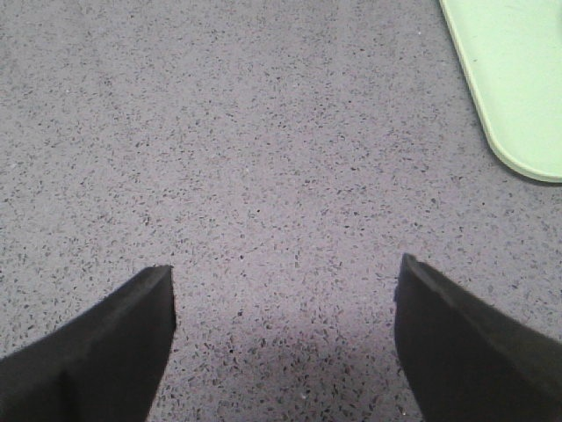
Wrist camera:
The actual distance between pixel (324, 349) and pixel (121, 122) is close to 21.1 centimeters.
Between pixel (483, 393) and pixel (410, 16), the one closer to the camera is pixel (483, 393).
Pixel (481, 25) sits 35.1 centimeters from the camera.
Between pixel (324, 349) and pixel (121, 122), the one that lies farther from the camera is pixel (121, 122).
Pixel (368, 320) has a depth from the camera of 22.8 centimeters.
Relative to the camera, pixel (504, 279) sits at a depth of 23.7 centimeters.
